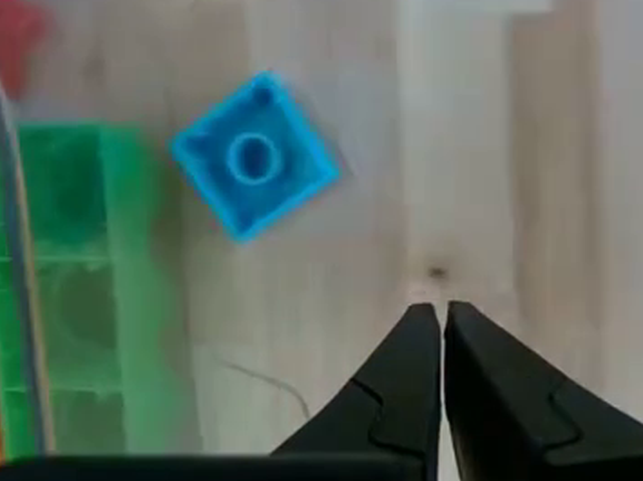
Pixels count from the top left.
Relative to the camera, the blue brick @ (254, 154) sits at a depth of six inches.
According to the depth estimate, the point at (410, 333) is four inches from the camera.
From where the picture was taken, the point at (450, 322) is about four inches away.
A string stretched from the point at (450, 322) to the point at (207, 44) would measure five inches.
